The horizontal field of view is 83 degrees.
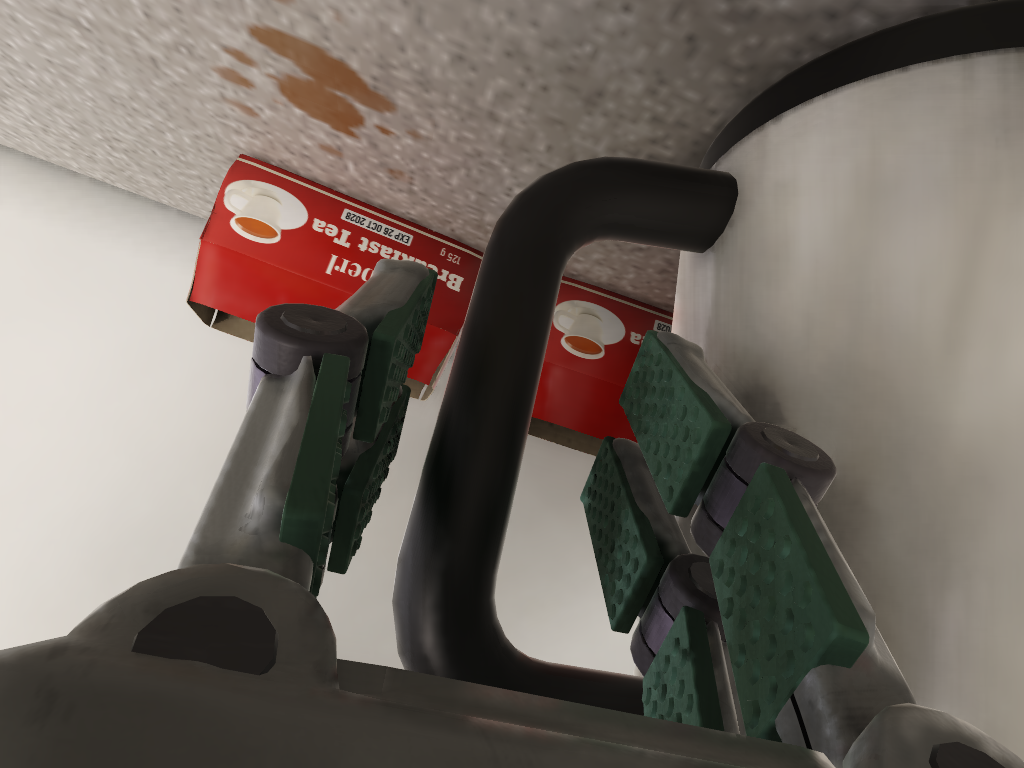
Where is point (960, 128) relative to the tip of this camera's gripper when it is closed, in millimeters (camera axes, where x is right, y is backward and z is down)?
(94, 6, -64)

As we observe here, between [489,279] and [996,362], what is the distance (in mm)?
106

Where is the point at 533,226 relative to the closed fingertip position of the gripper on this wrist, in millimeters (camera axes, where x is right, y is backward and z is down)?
(5, -18, -49)

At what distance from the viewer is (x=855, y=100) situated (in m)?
0.14

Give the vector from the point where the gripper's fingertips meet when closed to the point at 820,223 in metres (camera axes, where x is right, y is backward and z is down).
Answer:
(0.072, -0.007, -0.047)

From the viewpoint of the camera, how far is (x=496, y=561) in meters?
0.13

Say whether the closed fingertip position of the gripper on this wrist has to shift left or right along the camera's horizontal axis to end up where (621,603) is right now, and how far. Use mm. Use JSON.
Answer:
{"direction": "right", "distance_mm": 21}

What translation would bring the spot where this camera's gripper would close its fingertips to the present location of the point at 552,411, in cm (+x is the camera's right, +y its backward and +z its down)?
(2.1, -17.6, 0.5)

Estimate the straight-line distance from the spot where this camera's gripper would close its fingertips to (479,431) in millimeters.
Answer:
10

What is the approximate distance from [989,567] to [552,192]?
0.12 m

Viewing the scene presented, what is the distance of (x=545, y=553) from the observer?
0.41 m

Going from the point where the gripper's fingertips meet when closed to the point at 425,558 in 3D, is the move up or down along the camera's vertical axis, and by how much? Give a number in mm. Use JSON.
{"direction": "down", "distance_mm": 29}

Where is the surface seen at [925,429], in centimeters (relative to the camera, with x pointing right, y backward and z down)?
(8.0, -11.2, 0.9)

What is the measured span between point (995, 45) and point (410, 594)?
0.567 feet

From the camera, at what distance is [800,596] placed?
0.208 ft

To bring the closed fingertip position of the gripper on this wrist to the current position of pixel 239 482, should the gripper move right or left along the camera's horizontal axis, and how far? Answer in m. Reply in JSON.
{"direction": "left", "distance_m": 0.028}

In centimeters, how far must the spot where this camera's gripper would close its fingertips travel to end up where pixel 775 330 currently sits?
6.6

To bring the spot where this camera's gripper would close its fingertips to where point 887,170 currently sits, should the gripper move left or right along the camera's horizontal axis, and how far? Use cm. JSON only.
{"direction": "right", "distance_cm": 8.3}

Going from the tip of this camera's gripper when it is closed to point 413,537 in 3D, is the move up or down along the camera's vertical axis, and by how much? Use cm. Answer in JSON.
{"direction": "down", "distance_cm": 2.5}

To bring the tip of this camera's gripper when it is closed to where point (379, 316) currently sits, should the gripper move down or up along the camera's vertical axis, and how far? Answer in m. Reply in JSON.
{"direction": "up", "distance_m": 0.021}
